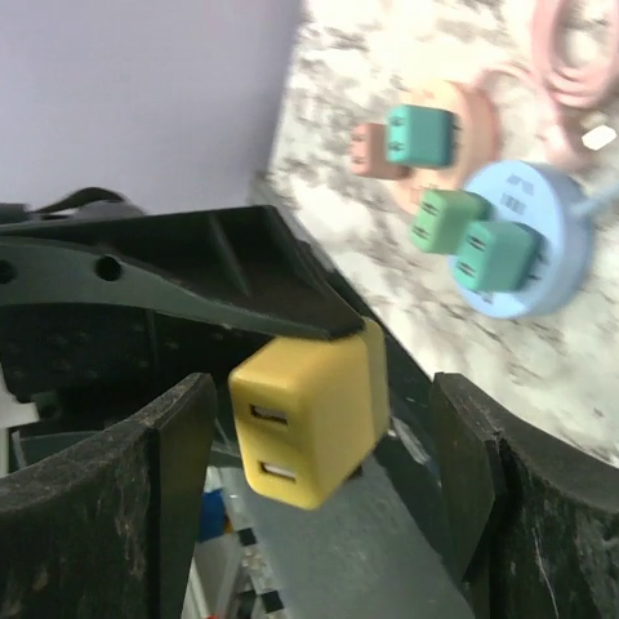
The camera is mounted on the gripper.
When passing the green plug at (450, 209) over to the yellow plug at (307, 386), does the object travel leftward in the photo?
Yes

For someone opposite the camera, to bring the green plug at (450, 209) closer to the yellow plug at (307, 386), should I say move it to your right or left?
Right

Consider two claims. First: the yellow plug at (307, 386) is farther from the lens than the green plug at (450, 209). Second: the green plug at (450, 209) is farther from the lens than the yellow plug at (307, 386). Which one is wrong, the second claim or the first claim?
The first claim

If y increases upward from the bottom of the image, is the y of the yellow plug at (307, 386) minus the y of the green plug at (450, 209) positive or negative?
Negative

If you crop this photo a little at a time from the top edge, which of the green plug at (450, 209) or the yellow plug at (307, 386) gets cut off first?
The green plug

